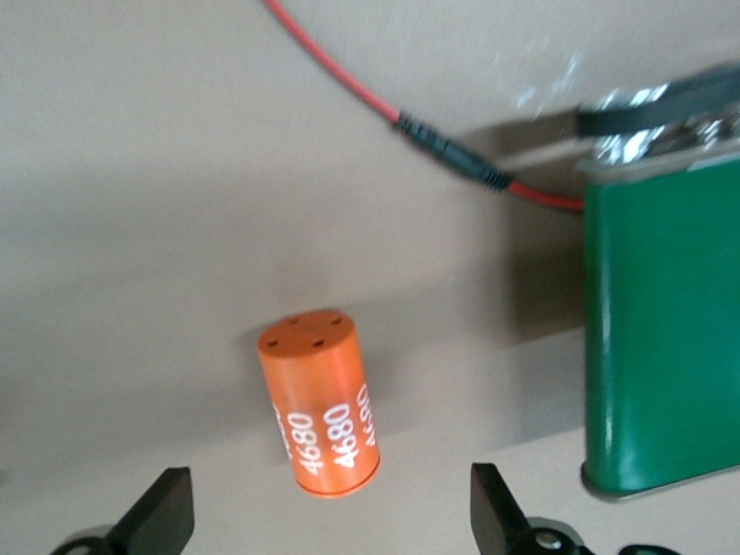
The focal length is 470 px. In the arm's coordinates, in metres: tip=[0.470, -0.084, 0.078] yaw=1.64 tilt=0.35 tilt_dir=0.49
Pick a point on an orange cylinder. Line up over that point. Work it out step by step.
Orange cylinder: pixel (309, 352)
Where the gripper would land: (324, 400)
Offset right in the picture ≈ -0.004 m
Offset up in the picture ≈ 0.022 m
Picture right, in the arm's axes = (cos(yaw), sin(yaw)) = (cos(1.64), sin(1.64)) = (-0.069, 0.998)
Picture up, in the arm's axes = (-sin(yaw), cos(yaw)) = (-0.998, -0.069)
Move = offset right × picture right + offset up × picture up = -0.004 × (-0.069, 0.998) + 0.022 × (-0.998, -0.069) = (-0.022, -0.006) m
New position = tip + move = (0.470, -0.084) + (-0.022, -0.006) = (0.448, -0.090) m
Distance to move = √((-0.022)² + (-0.006)²) = 0.023 m
Lined up before moving (within 0.02 m)? 0.023 ≥ 0.02, so no
